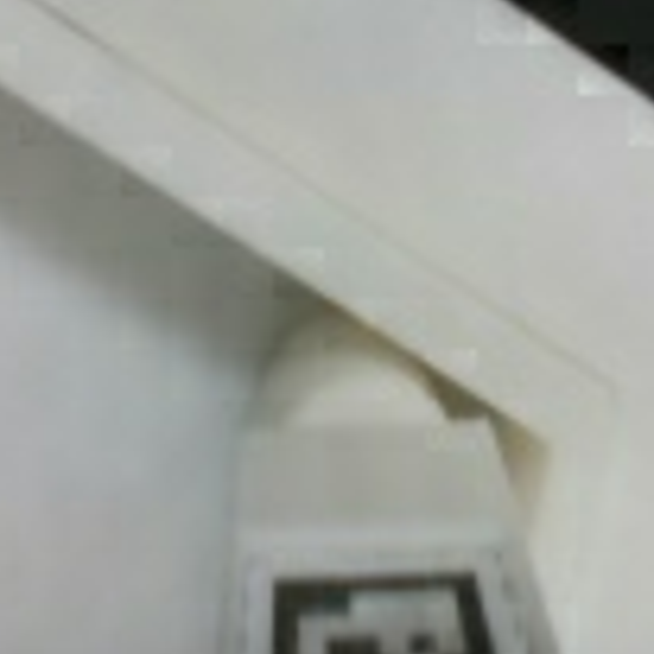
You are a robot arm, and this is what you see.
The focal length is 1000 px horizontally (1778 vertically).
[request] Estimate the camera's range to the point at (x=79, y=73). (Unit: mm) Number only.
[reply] 117
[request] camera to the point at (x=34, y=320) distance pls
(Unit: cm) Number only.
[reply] 14.6
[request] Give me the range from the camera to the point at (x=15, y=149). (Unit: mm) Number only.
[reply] 143
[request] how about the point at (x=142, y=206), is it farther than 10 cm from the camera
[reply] yes
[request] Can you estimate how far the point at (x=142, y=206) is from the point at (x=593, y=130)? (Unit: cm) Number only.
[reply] 6.4
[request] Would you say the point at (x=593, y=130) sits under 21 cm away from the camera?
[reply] yes
